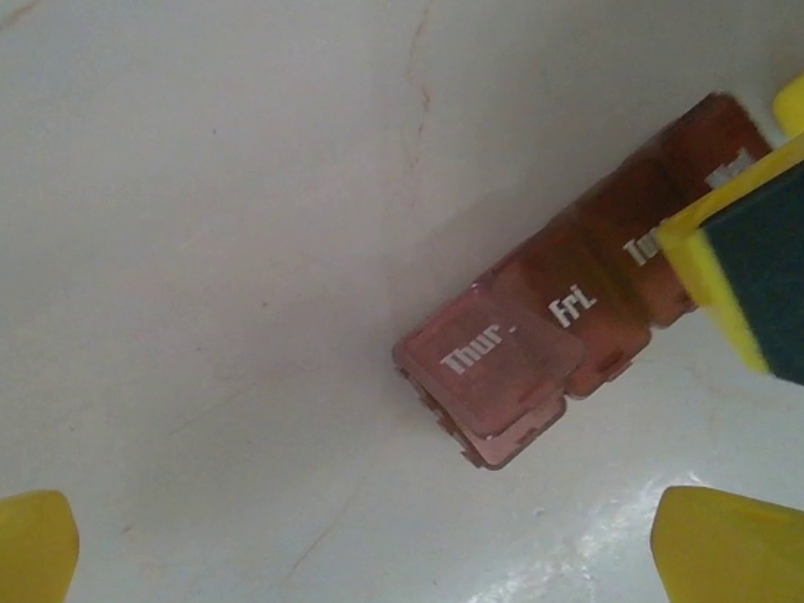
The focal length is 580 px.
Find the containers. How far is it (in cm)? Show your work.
Position in the image: (573, 327)
Opposite edges: (555, 218), (650, 338)
Size in the image = sqrt((650 - 555)**2 + (338 - 218)**2) = 153 px
Real size ~ 4.0 cm
Distance = focal length * real size / size in the image = 580 * 4.0 / 153 = 15.2 cm
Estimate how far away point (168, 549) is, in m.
0.15
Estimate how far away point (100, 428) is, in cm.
15.2
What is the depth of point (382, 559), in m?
0.16
